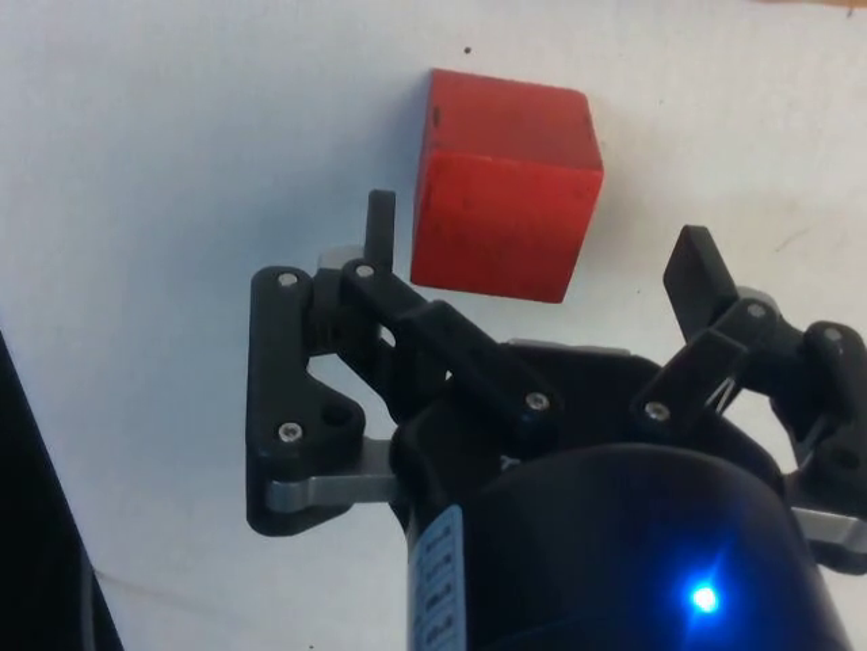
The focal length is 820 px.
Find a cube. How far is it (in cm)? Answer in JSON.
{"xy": [510, 170], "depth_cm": 22.9}
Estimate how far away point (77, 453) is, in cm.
40.2
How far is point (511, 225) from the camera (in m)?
0.24
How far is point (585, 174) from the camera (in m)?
0.23
